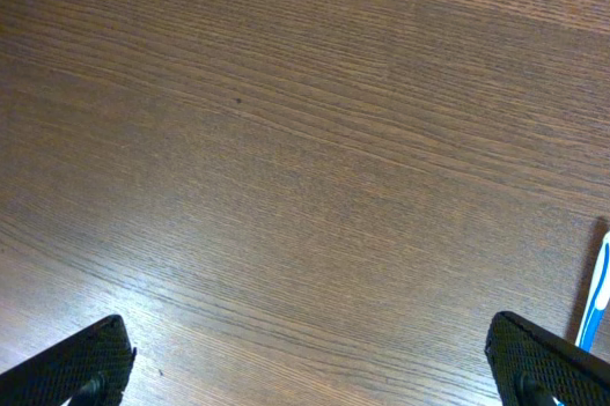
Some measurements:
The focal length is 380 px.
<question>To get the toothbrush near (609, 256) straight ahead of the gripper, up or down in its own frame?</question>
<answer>down</answer>
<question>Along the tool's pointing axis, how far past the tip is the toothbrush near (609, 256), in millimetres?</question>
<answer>122</answer>
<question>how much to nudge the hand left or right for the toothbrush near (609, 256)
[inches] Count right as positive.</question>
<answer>7.2</answer>
